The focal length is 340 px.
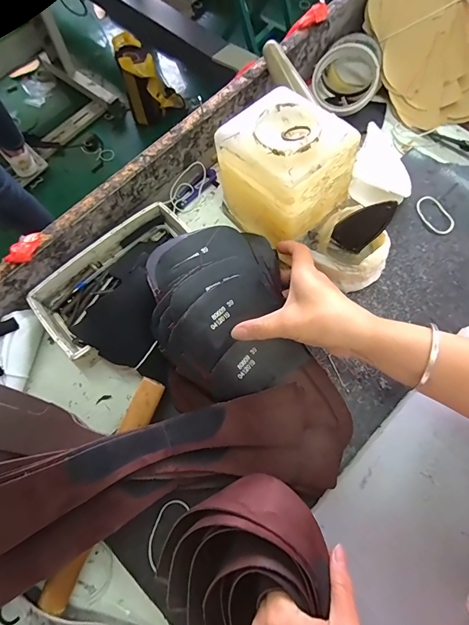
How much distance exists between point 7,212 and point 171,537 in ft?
3.000

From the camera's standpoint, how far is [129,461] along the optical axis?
29.7cm

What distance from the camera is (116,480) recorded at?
0.290 m

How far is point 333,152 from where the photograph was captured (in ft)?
1.064

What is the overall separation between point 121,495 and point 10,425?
0.141 m

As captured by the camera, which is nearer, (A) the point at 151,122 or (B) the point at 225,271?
(B) the point at 225,271

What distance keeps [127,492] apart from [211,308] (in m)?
0.176

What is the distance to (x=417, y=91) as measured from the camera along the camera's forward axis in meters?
0.480

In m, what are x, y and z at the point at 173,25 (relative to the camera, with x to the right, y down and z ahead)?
(-0.217, -1.018, 1.221)

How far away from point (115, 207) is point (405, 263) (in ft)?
1.141

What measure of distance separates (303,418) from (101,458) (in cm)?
18.8

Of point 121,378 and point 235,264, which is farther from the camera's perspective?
point 121,378

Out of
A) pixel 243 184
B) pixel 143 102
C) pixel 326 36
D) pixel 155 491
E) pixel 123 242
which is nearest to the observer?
pixel 155 491

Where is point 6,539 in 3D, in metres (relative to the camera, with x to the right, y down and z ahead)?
(-0.191, 0.190, 0.288)

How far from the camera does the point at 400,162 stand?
18.15 inches

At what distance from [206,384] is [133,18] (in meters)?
1.611

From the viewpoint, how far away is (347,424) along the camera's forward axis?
35.1 centimetres

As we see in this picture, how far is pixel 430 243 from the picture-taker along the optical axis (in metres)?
0.421

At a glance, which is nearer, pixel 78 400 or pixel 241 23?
pixel 78 400

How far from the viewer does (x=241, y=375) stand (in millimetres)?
332

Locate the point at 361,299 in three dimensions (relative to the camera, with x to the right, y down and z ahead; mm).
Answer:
(147, -14, 399)

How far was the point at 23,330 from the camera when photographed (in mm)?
369

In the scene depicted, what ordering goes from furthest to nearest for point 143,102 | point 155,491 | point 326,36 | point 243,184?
point 143,102
point 326,36
point 243,184
point 155,491
